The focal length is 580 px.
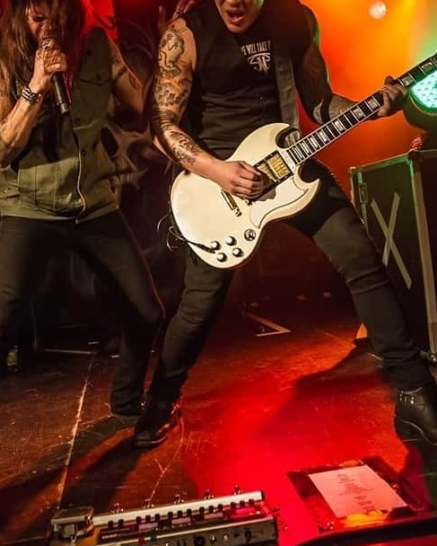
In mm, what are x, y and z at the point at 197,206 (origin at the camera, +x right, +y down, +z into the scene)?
(-84, -269, 2353)

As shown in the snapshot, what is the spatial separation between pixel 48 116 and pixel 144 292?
31.6 inches

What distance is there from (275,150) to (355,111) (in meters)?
0.37

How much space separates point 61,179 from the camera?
218 cm

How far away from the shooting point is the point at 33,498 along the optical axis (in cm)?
213

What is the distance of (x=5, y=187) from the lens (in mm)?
2183

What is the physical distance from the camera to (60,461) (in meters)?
2.45

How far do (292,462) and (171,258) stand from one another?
319 centimetres

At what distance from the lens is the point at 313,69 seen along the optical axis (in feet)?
8.23

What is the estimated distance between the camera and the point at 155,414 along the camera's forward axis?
249 centimetres

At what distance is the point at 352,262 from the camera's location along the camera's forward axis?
2.22m

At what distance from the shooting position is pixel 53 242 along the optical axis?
2235 millimetres

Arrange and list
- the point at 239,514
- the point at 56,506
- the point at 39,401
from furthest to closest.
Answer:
the point at 39,401 → the point at 56,506 → the point at 239,514

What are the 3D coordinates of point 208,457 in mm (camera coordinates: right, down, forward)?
(-39, 714, 2292)

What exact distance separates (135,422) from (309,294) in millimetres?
3468

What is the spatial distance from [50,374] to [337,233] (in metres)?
2.54

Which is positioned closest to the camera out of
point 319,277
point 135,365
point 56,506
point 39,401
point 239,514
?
point 239,514

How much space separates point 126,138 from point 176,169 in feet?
9.86

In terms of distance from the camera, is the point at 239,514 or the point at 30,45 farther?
the point at 30,45

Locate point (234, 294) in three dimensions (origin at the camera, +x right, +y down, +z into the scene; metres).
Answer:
(0.16, 0.20, 5.68)

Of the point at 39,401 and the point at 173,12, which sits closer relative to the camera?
the point at 39,401

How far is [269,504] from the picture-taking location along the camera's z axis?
6.12 feet

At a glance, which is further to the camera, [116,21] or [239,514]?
[116,21]
